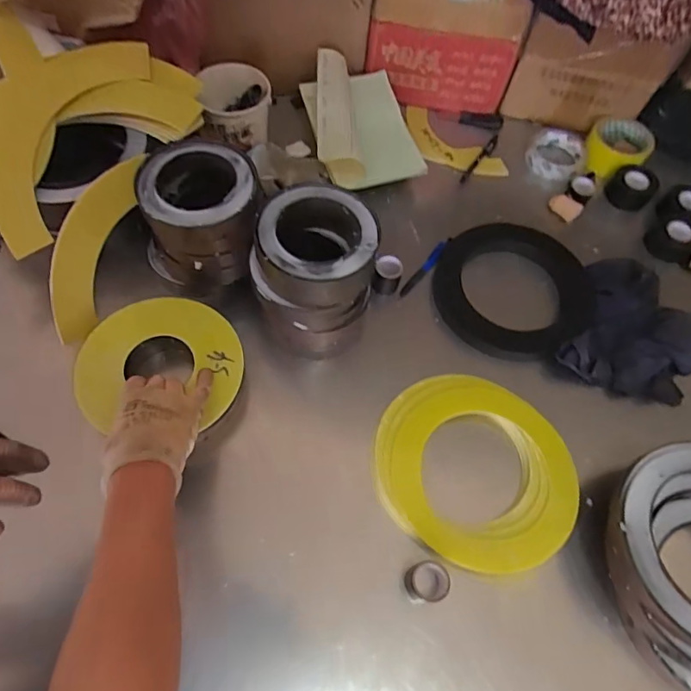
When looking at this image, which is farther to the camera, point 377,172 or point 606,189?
point 606,189

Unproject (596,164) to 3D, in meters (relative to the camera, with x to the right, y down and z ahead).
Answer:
(0.407, -0.291, 0.845)

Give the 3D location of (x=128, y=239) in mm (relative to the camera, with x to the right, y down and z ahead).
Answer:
(-291, -138, 648)

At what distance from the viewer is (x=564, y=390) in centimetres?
67.1

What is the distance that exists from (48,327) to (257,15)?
55.9cm

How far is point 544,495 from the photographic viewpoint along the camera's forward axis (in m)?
0.543

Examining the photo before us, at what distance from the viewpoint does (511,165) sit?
0.872 meters

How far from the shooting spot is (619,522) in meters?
0.505

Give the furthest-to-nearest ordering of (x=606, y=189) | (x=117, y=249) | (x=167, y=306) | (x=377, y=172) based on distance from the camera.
1. (x=606, y=189)
2. (x=377, y=172)
3. (x=117, y=249)
4. (x=167, y=306)

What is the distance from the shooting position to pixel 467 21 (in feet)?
2.668

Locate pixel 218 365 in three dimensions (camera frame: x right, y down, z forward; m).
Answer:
(-0.151, 0.026, 0.564)

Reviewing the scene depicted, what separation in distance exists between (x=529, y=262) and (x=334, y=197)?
1.081 ft

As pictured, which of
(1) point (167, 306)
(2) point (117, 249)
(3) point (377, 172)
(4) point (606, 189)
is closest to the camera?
(1) point (167, 306)

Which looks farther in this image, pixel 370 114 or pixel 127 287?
pixel 370 114

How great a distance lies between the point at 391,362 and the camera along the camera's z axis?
663 millimetres

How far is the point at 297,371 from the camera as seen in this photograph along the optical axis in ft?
2.160

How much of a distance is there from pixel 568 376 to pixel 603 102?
0.500m

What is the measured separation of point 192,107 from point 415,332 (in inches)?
16.61

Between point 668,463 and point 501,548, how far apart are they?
202 mm

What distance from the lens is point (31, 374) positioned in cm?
69.7

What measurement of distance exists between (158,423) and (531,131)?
810mm

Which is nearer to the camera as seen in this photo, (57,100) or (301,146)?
(57,100)

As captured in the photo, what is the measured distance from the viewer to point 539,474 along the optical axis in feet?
1.819
